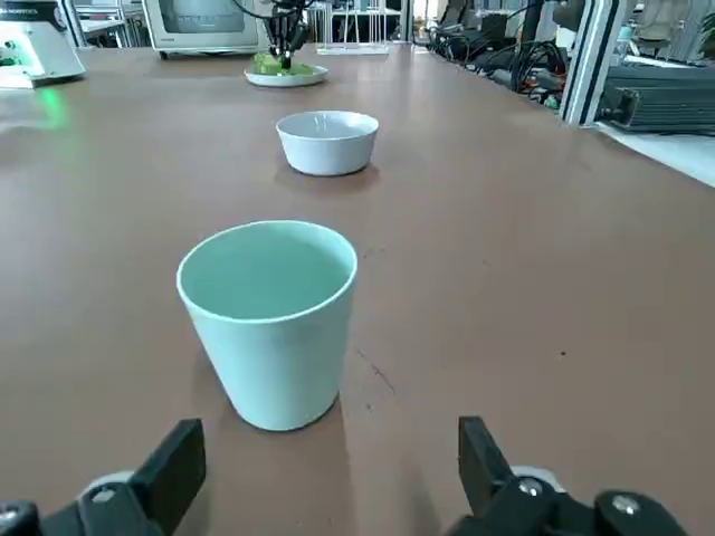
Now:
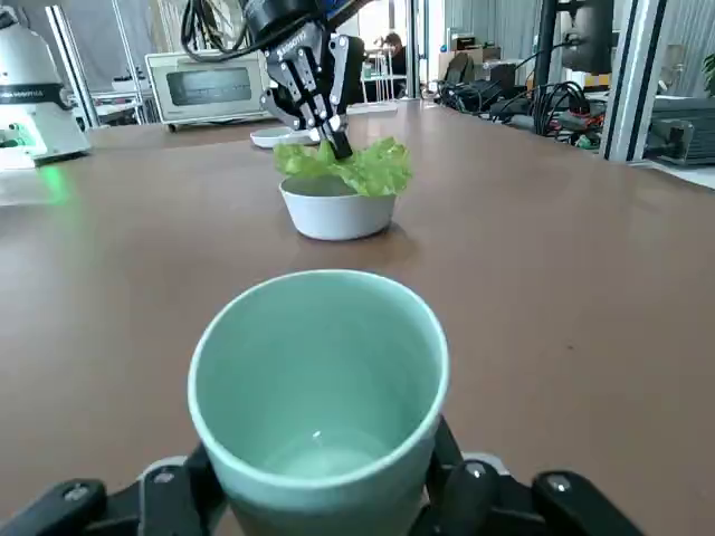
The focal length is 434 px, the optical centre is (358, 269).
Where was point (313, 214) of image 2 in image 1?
[302, 152]
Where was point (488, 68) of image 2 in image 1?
[480, 17]
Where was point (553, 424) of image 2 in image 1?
[458, 304]
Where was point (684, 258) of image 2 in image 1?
[590, 206]
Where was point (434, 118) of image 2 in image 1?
[422, 66]
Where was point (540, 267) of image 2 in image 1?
[479, 206]
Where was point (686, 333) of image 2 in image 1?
[568, 257]
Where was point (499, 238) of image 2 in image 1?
[454, 182]
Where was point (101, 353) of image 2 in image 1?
[139, 249]
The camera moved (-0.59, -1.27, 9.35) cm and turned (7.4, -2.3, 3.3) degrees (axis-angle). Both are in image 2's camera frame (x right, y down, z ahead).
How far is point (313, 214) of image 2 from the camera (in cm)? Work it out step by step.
Match in image 1: (302, 152)
Lens distortion: small
Without the rotation = (302, 152) rotated by (-7.4, 2.3, -3.3) degrees = (316, 214)
Disparity in x = 316 - 313 = 3 px, too small to triangulate
Depth by eye ≈ 39.0 cm
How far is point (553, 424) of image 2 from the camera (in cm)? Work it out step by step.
Match in image 1: (458, 304)
Lens distortion: small
Without the rotation = (458, 304) rotated by (-7.4, 2.3, -3.3) degrees = (482, 355)
Disparity in x = 482 - 553 = -71 px
Pixels from centre = 482 - 358 = 124 px
Depth = (focal length × move right - pixels from centre × move ahead) / disparity = (434 × (-0.59) - 124 × 9.35) / (-71) = (-256.06 - 1159.4) / (-71) = -1415.46 / (-71) = 19.9 cm
